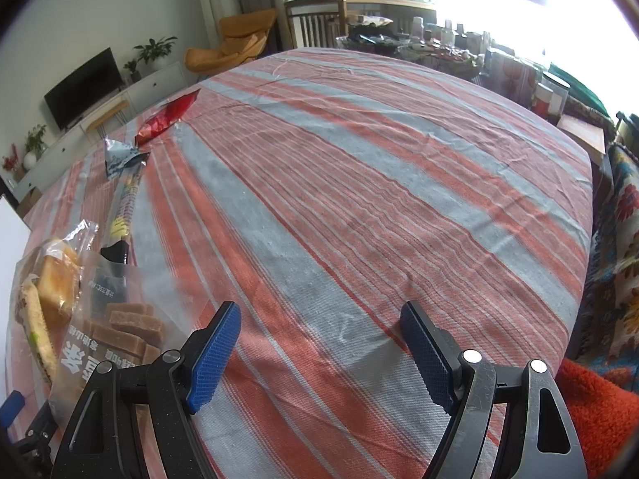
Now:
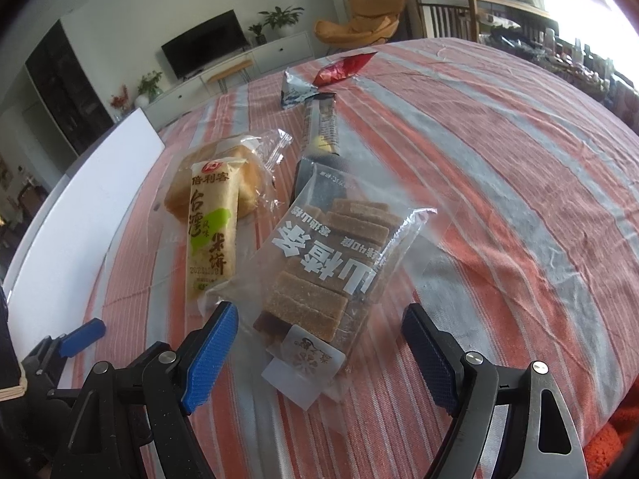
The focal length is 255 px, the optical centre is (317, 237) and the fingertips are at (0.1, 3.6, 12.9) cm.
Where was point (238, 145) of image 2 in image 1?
[46, 255]
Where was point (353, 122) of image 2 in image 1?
[152, 190]
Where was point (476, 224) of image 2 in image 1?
[239, 304]
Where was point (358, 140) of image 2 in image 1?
[150, 214]
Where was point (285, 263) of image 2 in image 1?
[75, 378]
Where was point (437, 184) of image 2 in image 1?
[205, 259]
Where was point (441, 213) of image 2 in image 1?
[202, 299]
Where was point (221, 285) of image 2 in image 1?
[50, 395]
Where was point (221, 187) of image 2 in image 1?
[26, 311]
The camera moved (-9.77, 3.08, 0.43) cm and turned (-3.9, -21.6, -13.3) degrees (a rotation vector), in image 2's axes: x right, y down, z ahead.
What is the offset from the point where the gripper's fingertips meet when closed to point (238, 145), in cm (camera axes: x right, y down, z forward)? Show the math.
Same point in image 1: (46, 255)
Lens distortion: too large to triangulate
Depth ≈ 18.3 cm
Right of the camera ≈ -6.2 cm
Down from the camera ≈ -7.2 cm
Offset = (right, down, depth) - fingertips = (-6.2, -7.2, 18.3) - (0.1, 3.6, 12.9) = (-6.3, -10.8, 5.4) cm
Would the fingertips close on that exact spot? no
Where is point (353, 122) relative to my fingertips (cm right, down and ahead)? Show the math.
Same point in image 1: (152, 190)
Lens distortion: too large to triangulate
Depth ≈ 24.8 cm
Right of the camera ≈ 3.8 cm
Down from the camera ≈ -12.2 cm
Offset = (right, down, depth) - fingertips = (3.8, -12.2, 24.8) - (0.1, 3.6, 12.9) = (3.7, -15.8, 11.9) cm
Would the fingertips close on that exact spot? no
